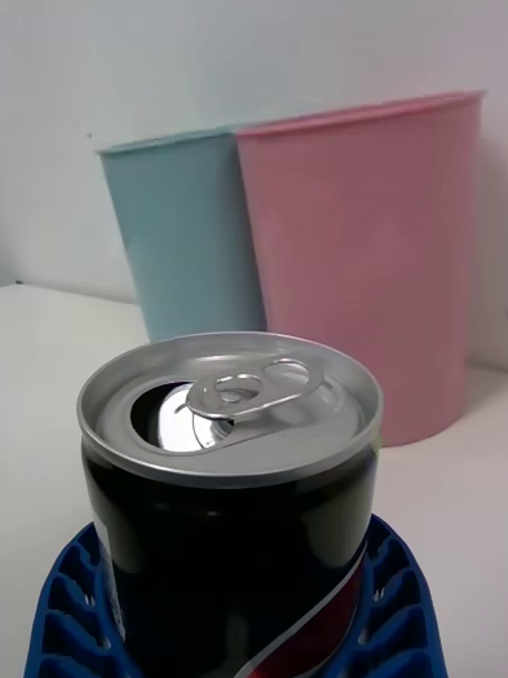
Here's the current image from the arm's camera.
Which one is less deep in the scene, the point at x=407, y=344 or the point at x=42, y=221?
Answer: the point at x=407, y=344
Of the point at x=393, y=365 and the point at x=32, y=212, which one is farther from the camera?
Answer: the point at x=32, y=212
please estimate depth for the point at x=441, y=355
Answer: 34.7 cm
